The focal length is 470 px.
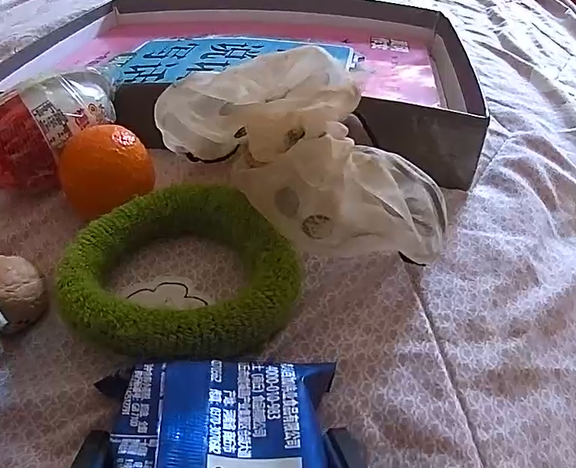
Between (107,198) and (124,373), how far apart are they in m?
0.074

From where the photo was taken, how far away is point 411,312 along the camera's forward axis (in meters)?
0.152

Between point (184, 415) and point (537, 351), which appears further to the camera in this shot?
point (537, 351)

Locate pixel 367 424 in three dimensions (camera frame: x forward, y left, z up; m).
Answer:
(0.124, -0.024, -0.053)

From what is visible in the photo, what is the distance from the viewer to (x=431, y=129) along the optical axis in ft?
0.645

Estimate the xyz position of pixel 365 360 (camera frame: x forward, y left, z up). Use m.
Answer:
(0.140, -0.024, -0.038)

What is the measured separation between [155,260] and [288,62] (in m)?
0.083

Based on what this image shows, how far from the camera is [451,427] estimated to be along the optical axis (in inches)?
4.81

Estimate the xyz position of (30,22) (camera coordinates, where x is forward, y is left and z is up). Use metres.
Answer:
(0.450, 0.283, 0.264)

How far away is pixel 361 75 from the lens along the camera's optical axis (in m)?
0.294

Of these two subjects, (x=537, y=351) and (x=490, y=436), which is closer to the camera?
(x=490, y=436)

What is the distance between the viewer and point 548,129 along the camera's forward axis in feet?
0.875

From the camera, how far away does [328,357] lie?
5.50 inches

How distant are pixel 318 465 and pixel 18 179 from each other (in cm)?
16.1

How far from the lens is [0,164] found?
16.5 centimetres

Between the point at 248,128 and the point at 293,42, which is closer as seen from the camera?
the point at 248,128

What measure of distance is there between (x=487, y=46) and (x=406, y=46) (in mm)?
102

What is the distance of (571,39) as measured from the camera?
456mm

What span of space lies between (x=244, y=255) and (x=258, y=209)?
0.017 metres

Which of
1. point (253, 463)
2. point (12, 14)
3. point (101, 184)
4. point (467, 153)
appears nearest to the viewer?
point (253, 463)

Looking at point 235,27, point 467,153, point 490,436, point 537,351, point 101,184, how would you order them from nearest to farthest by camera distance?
point 490,436
point 537,351
point 101,184
point 467,153
point 235,27

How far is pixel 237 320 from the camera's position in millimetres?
130

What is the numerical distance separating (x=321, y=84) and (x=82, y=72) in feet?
0.380
